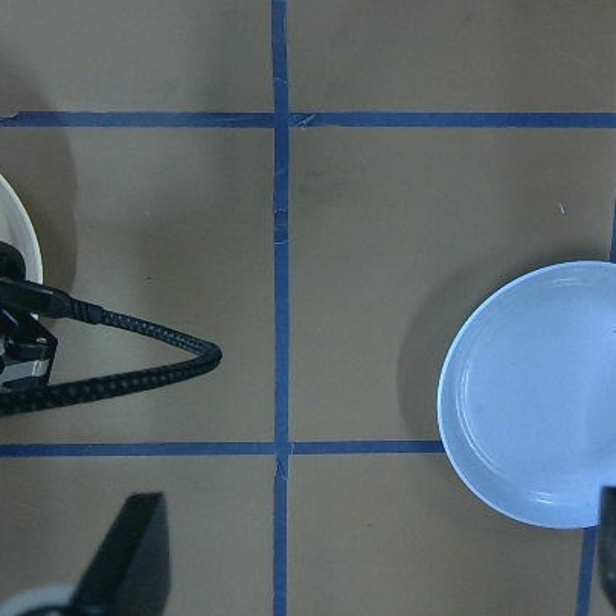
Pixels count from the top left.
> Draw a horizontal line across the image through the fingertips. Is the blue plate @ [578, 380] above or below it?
Above.
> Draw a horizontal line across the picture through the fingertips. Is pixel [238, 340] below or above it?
Above.
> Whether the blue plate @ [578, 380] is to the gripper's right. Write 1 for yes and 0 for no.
1
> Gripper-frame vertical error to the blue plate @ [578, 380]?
Down 77 mm.
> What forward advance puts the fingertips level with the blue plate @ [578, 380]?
Approximately 352 mm.
